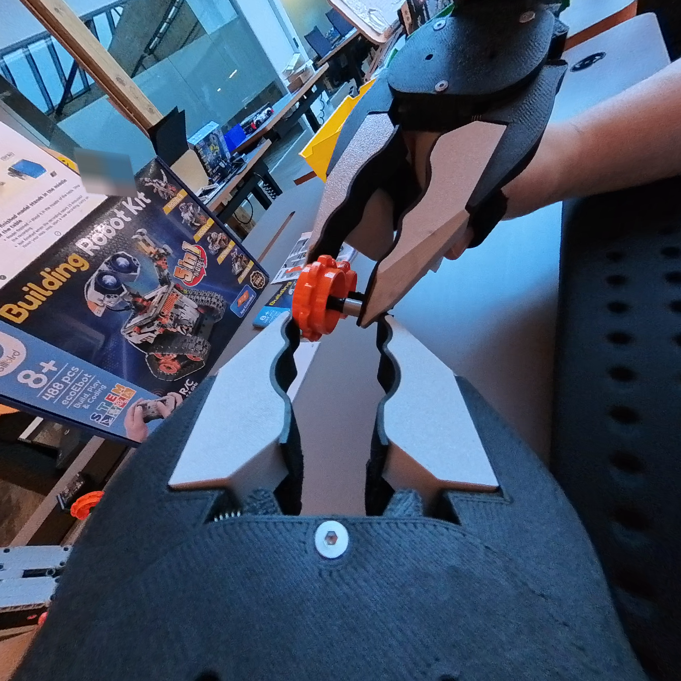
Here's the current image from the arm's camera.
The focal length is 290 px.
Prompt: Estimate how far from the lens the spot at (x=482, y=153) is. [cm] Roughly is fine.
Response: 12 cm.

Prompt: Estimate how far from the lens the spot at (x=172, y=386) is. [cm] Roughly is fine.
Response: 39 cm.

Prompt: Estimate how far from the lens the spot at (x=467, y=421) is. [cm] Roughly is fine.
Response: 8 cm.

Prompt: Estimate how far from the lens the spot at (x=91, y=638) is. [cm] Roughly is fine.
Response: 4 cm.

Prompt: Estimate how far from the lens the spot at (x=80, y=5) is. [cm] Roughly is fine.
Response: 308 cm.

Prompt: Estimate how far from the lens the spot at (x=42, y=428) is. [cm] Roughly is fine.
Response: 154 cm.

